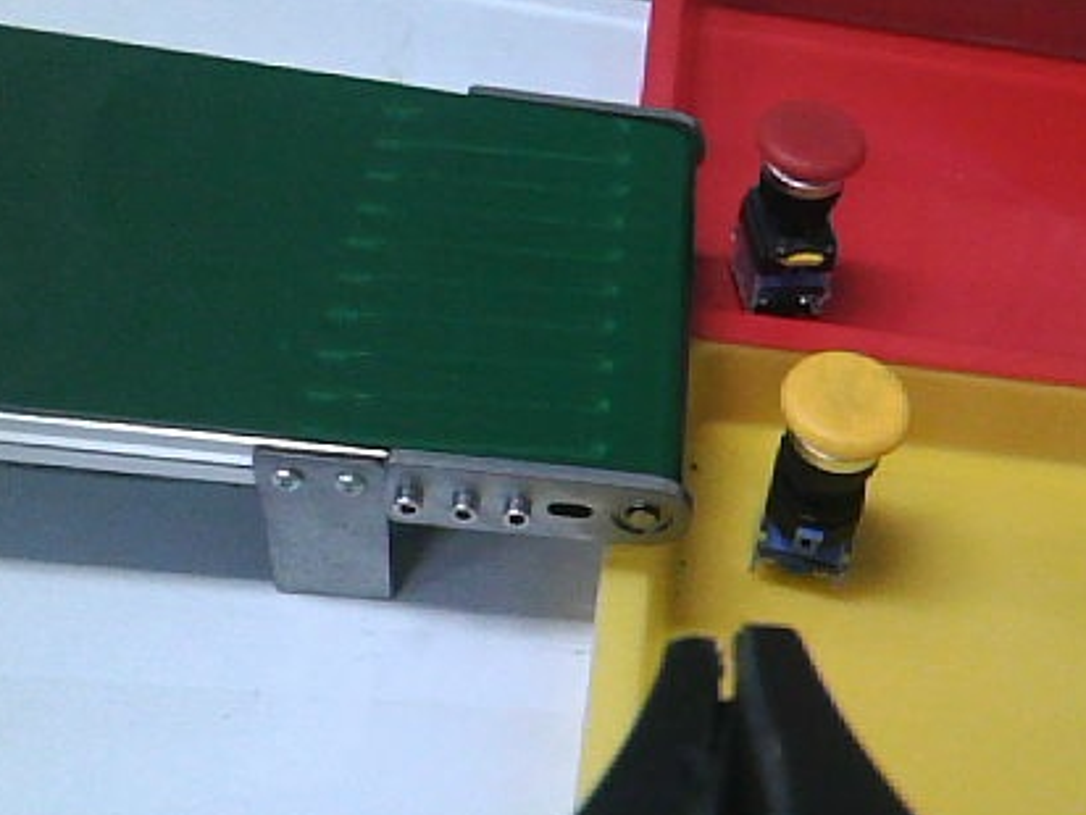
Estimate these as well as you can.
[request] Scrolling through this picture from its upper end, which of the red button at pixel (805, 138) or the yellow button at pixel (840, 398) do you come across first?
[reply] the red button
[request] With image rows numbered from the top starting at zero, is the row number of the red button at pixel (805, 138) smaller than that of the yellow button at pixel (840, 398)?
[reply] yes
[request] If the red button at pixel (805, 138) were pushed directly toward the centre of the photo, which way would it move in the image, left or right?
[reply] left
